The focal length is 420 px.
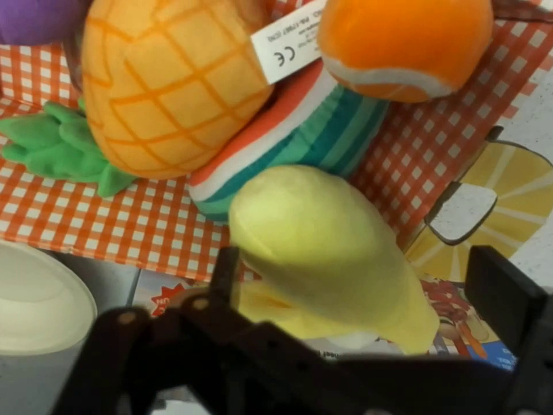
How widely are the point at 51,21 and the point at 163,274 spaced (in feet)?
0.44

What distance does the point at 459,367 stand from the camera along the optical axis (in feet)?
0.31

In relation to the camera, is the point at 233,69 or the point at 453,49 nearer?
the point at 453,49

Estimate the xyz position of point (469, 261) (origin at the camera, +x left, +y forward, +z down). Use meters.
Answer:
(-0.072, 0.159, 0.020)

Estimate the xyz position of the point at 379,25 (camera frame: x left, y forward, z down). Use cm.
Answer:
(-2.9, 11.8, -5.1)

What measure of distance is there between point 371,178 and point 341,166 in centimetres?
7.2

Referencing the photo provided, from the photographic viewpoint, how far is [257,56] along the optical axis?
0.16m

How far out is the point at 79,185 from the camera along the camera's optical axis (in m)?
0.23

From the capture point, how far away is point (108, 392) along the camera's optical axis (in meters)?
0.08

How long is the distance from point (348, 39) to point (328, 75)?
4.2 cm

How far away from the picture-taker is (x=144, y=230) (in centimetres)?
22.9

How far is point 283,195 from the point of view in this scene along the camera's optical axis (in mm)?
154

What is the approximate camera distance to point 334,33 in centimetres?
12.6

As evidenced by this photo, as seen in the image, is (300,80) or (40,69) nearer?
(300,80)

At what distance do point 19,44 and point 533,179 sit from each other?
22.7 cm

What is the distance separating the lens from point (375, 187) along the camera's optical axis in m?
0.24

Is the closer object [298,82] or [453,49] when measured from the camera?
[453,49]

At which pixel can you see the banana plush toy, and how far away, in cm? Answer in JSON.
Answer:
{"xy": [324, 248], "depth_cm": 15.3}
